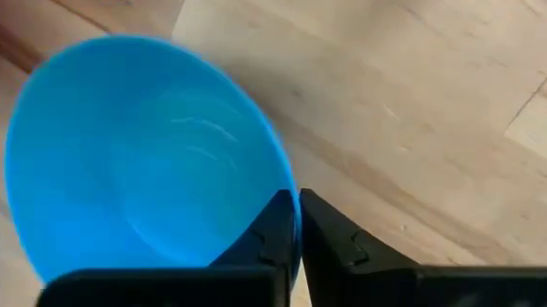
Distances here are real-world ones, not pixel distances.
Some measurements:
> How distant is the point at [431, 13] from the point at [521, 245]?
As the crow flies, the point at [521, 245] to the point at [431, 13] is 0.094 m.
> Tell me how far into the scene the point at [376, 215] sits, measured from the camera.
The camera depth at the point at [376, 215] is 0.132 m.
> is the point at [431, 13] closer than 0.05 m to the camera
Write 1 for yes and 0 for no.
0
